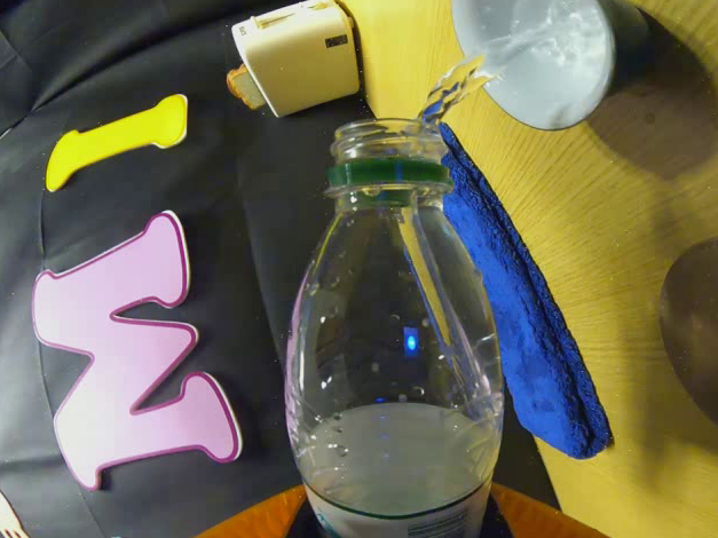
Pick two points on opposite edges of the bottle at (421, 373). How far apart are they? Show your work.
Actual size: about 5.5 cm
Edge pixels: (286, 373), (500, 373)
Size in pixels = 500 - 286 = 214 px
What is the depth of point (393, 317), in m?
0.081
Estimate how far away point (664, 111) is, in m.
0.084
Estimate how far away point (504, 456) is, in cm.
44.7
